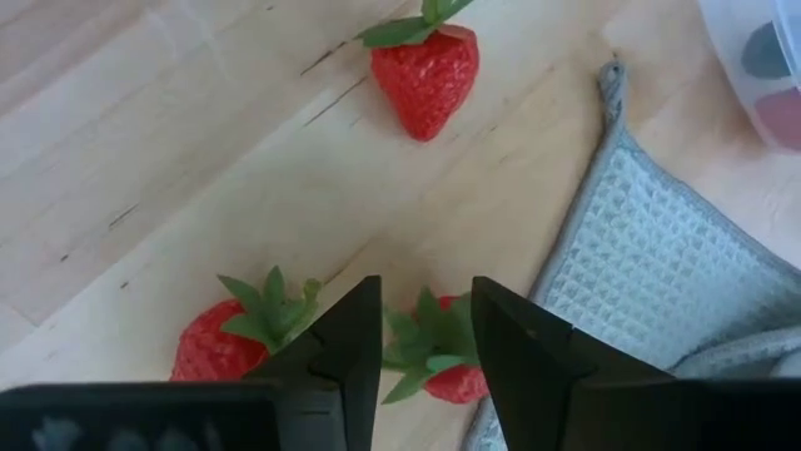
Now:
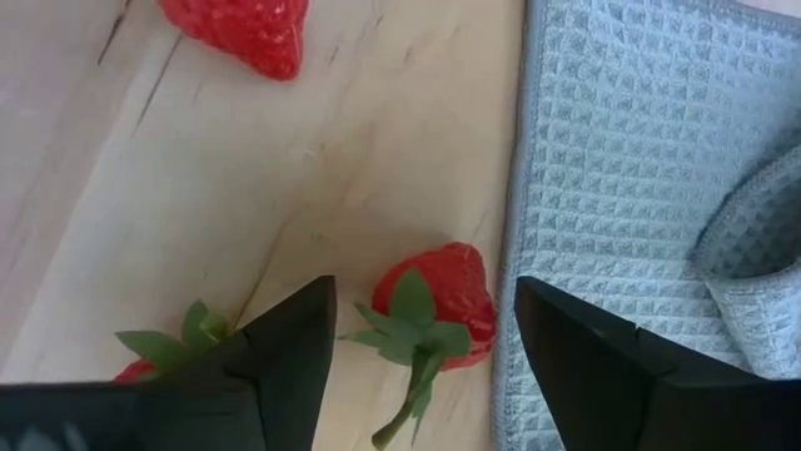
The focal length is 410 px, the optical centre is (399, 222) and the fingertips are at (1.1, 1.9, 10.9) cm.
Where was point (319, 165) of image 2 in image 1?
[414, 209]
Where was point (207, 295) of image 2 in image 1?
[292, 271]
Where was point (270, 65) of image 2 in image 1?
[422, 129]
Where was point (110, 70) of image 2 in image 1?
[305, 83]
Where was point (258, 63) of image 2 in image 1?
[413, 123]
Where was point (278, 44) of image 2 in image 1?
[437, 119]
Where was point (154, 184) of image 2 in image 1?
[293, 173]
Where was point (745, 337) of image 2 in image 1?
out of view
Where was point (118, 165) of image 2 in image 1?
[275, 149]
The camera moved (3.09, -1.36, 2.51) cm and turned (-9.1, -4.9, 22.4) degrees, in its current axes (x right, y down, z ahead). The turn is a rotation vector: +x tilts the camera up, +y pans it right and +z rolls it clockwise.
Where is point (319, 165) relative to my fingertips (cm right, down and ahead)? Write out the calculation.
Same point in image 1: (414, 209)
Lens distortion: small
Corrected for the turn = (414, 209) rotated by (9.1, 4.9, -22.4) degrees = (430, 132)
Parallax in x = 430 - 319 = 111 px
Pixels from centre = 430 - 399 = 31 px
Depth = (focal length * move right - pixels from centre * move ahead) / parallax = (410 * 3.09 - 31 * 2.51) / 111 = (1266.9 - 77.81) / 111 = 1189.09 / 111 = 10.7 cm
Right of the camera = (x - centre x) * depth / focal length = (319 - 399) * 10.7 / 410 = -2.1 cm
Down from the camera = (y - centre y) * depth / focal length = (165 - 222) * 10.7 / 410 = -1.5 cm
From the fingertips = (right, down, depth) - fingertips = (-2.1, -1.5, 10.7) - (1.1, 1.9, 10.9) = (-3.2, -3.4, -0.2) cm
Would closing now pinch that exact spot? no
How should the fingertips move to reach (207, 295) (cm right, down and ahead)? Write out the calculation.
Same point in image 1: (292, 271)
Lens distortion: small
Corrected for the turn = (292, 271) rotated by (9.1, 4.9, -22.4) degrees = (342, 236)
Parallax in x = 342 - 207 = 135 px
Pixels from centre = 342 - 399 = -57 px
Depth = (focal length * move right - pixels from centre * move ahead) / parallax = (410 * 3.09 - (-57) * 2.51) / 135 = (1266.9 - (-143.07)) / 135 = 1409.97 / 135 = 10.4 cm
Right of the camera = (x - centre x) * depth / focal length = (207 - 399) * 10.4 / 410 = -4.9 cm
Down from the camera = (y - centre y) * depth / focal length = (295 - 222) * 10.4 / 410 = 1.9 cm
From the fingertips = (right, down, depth) - fingertips = (-4.9, 1.9, 10.4) - (1.1, 1.9, 10.9) = (-6.0, 0.0, -0.5) cm
Would closing now pinch that exact spot? no
